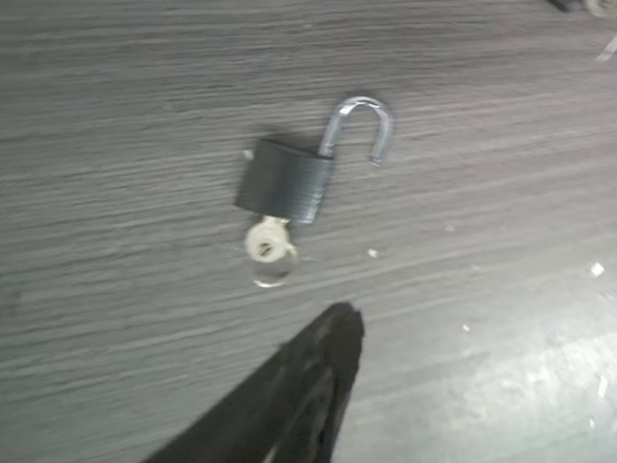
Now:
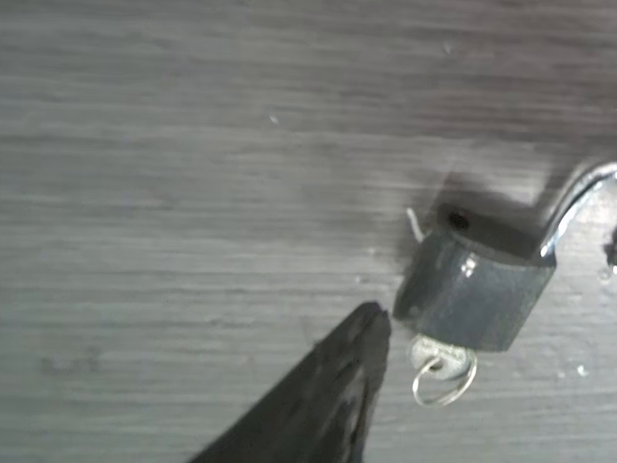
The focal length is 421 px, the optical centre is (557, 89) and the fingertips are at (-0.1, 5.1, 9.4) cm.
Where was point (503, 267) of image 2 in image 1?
[299, 159]
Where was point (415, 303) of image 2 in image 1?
[248, 191]
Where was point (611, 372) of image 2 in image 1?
[393, 252]
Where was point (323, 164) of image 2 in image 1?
[194, 129]
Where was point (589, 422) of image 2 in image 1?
[387, 299]
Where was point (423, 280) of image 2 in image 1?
[253, 174]
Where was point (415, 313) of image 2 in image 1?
[248, 195]
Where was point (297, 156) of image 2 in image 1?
[179, 127]
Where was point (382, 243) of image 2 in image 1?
[230, 176]
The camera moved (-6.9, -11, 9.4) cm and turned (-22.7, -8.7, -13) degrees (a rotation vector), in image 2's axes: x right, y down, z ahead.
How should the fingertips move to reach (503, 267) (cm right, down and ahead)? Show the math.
Match in image 1: (299, 159)
Lens distortion: small
Without the rotation = (299, 159) rotated by (22.7, 8.7, 13) degrees = (382, -59)
Disparity in y = -59 - 267 = -326 px
Pixels from centre = -59 - 89 = -148 px
Depth = (focal length · move down - pixels from centre · move ahead) / disparity = (421 · (-11) - (-148) · 9.4) / (-326) = (-4631 - (-1391.2)) / (-326) = -3239.8 / (-326) = 9.9 cm
Right of the camera ≈ -1.3 cm
Down from the camera ≈ 3.9 cm
From the fingertips = (right, down, depth) - fingertips = (-1.3, 3.9, 9.9) - (-0.1, 5.1, 9.4) = (-1.2, -1.2, 0.5) cm
Between the fingers? maybe
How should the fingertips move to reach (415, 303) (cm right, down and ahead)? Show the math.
Match in image 1: (248, 191)
Lens distortion: small
Without the rotation = (248, 191) rotated by (22.7, 8.7, 13) degrees = (338, -39)
Disparity in y = -39 - 303 = -342 px
Pixels from centre = -39 - 89 = -128 px
Depth = (focal length · move down - pixels from centre · move ahead) / disparity = (421 · (-11) - (-128) · 9.4) / (-342) = (-4631 - (-1203.2)) / (-342) = -3427.8 / (-342) = 10.0 cm
Right of the camera ≈ -3.4 cm
Down from the camera ≈ 4.8 cm
From the fingertips = (right, down, depth) - fingertips = (-3.4, 4.8, 10.0) - (-0.1, 5.1, 9.4) = (-3.3, -0.3, 0.6) cm
Between the fingers? maybe
